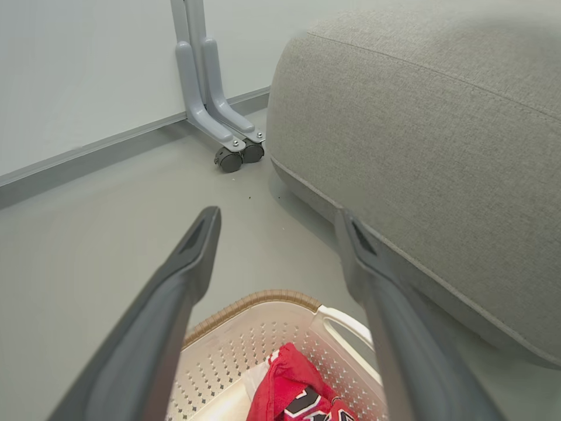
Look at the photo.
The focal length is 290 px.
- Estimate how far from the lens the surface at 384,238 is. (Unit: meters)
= 0.399
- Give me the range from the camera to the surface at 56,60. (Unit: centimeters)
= 45.7
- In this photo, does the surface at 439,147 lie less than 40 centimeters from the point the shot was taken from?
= Yes
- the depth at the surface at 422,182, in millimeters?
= 319
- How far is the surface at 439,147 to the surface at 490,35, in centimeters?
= 15.2
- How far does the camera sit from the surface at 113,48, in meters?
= 0.510
